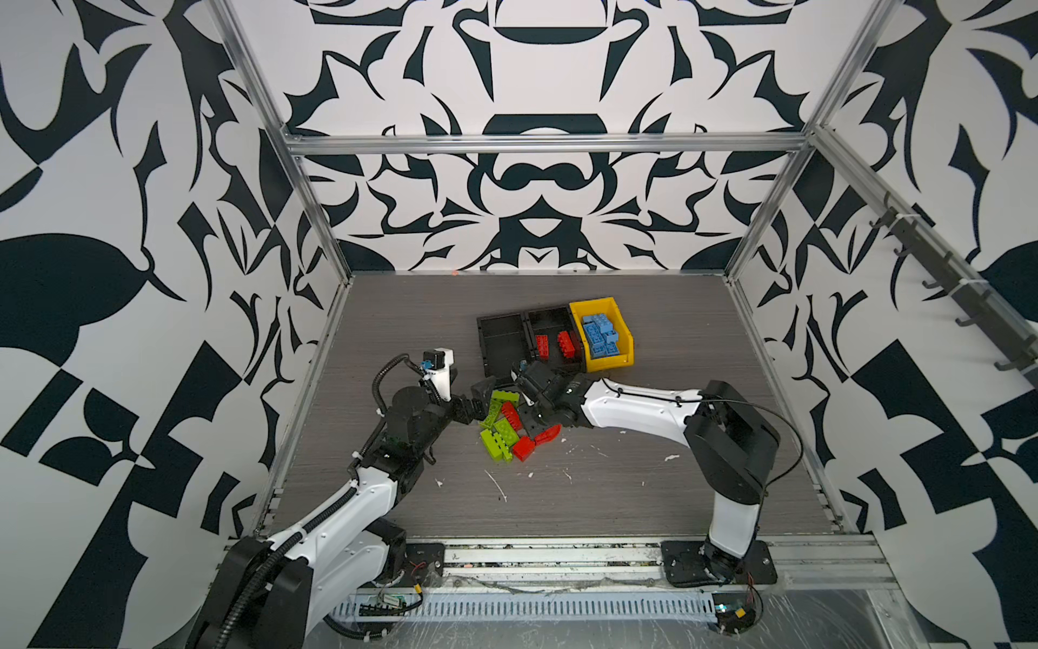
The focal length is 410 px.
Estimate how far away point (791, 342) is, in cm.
103.1
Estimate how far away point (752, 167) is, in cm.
102.3
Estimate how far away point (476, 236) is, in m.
1.18
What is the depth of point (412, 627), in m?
0.69
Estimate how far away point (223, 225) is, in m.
0.78
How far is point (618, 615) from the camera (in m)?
0.71
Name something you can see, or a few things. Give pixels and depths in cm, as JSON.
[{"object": "white cable duct", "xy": [474, 607], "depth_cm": 71.6}, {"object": "aluminium front rail", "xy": [446, 564], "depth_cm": 76.4}]
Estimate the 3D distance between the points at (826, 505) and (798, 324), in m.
0.41
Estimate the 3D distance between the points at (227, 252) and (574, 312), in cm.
76.2
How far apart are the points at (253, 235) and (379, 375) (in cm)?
53.3
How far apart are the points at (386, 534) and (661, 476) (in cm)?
55.7
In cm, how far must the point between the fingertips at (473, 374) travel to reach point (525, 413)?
13.0
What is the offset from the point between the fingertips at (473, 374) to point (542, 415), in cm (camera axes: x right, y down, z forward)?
13.6, 6.8, -6.6
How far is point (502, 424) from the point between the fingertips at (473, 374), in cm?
16.7
